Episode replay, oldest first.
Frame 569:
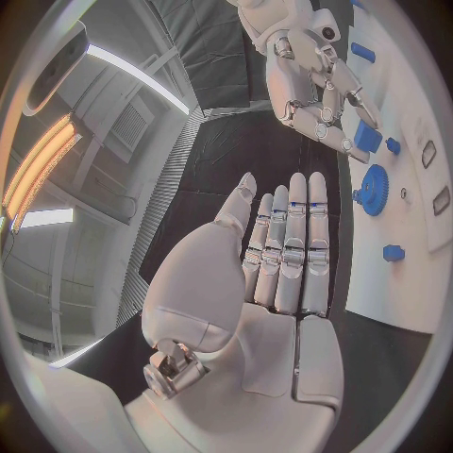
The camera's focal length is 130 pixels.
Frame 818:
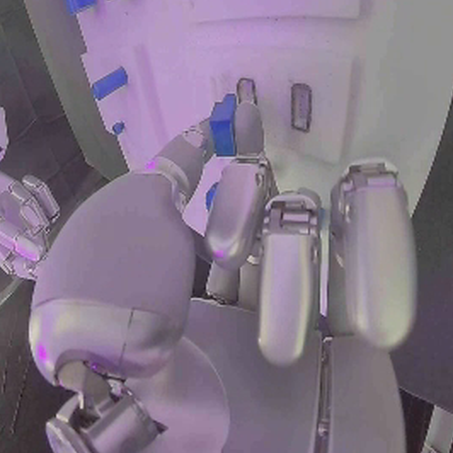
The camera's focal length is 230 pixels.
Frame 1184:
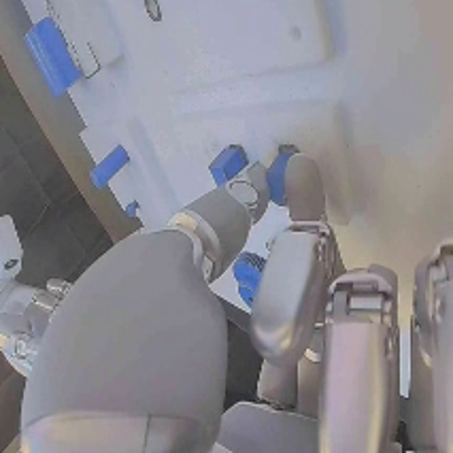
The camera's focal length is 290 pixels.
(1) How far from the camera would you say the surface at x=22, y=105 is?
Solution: 0.89 metres.
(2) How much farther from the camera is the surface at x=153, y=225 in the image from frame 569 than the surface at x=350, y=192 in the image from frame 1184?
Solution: 1.15 metres.
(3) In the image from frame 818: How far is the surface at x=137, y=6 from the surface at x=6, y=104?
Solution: 1.01 metres.
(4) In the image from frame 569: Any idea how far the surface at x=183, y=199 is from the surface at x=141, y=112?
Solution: 1.66 metres.
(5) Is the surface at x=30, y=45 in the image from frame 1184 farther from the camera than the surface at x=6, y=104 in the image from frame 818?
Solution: No.
